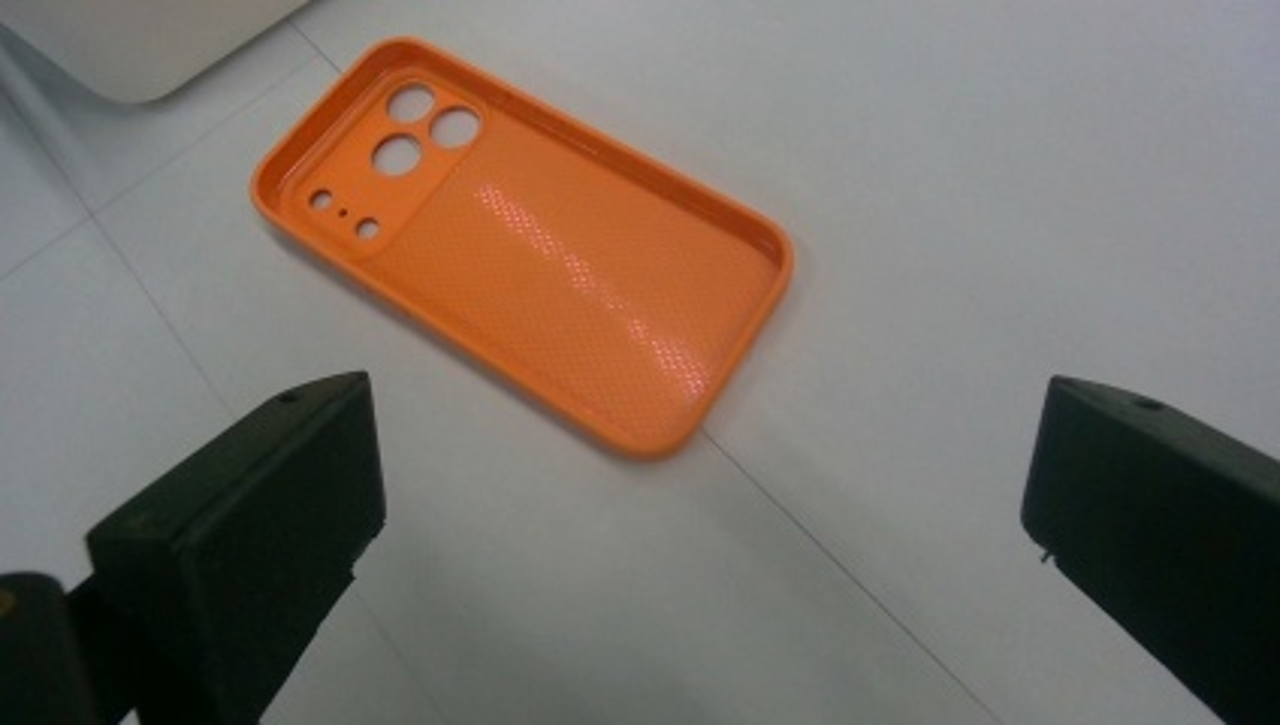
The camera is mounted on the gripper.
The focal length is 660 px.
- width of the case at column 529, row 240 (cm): 7.6
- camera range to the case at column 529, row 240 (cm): 19.4
